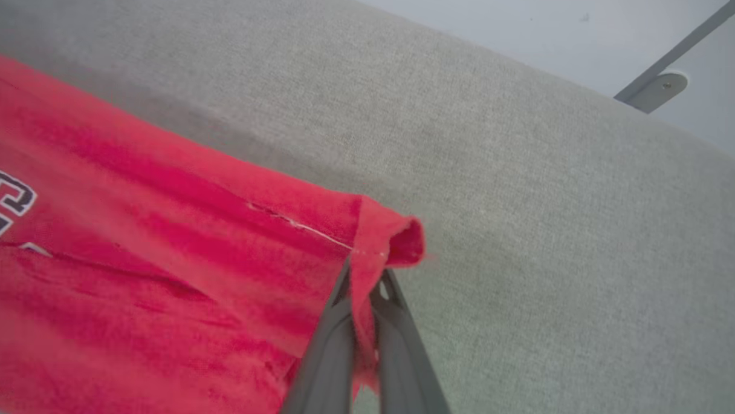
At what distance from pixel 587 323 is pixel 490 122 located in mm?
142

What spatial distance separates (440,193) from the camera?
0.192 meters

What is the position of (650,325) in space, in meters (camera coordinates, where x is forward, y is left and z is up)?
(0.184, -0.177, -0.074)

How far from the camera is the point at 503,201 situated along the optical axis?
19.6cm

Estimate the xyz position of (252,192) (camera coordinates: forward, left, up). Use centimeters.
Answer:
(15.8, 6.1, 0.7)

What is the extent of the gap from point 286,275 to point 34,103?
19.3cm

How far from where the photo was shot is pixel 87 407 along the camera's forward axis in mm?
139

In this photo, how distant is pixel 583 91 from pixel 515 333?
20.4cm

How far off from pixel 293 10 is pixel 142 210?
0.623 feet

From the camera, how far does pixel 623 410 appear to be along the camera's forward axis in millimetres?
169

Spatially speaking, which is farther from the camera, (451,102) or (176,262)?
(451,102)

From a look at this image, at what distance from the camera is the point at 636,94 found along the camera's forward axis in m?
0.438

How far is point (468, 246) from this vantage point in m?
0.183

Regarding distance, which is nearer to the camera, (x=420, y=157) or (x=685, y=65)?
(x=420, y=157)

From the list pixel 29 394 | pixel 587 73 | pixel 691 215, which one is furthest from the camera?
pixel 587 73

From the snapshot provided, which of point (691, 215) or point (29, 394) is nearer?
point (29, 394)

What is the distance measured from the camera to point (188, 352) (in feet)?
0.486

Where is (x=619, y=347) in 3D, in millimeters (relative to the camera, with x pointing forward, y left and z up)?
(177, -151, -85)

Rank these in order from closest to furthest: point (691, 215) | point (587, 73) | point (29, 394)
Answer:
point (29, 394)
point (691, 215)
point (587, 73)

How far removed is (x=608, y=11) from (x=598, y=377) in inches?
14.16

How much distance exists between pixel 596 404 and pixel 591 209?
118 millimetres

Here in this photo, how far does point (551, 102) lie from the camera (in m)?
0.234

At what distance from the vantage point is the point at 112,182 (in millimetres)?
163
